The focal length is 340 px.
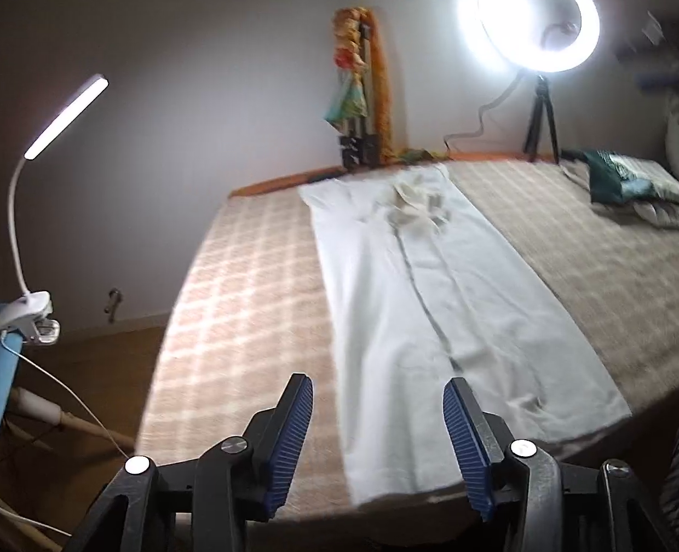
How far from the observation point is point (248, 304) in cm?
38.4

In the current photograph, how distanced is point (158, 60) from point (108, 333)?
2.791ft

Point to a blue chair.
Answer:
[0, 378]

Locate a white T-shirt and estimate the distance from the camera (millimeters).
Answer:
[442,298], 332 millimeters

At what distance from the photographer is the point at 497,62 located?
57.5cm

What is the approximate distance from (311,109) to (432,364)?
0.572m

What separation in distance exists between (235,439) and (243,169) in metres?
0.707

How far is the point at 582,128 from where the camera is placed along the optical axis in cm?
67.0

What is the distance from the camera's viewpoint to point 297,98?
61.8 centimetres

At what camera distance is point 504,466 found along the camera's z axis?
0.063 metres

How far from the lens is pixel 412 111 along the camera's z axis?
0.653 m

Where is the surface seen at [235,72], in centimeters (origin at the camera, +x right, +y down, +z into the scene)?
(-21.8, -41.0, 57.0)

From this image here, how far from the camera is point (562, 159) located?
1.898 feet

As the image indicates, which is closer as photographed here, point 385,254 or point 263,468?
point 263,468

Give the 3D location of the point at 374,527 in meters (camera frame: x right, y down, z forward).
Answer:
(0.020, 0.177, 0.190)

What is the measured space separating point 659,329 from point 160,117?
91.8 cm

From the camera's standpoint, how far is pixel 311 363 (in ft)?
0.986

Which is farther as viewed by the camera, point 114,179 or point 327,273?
point 114,179

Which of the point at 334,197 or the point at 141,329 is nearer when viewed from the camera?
the point at 334,197
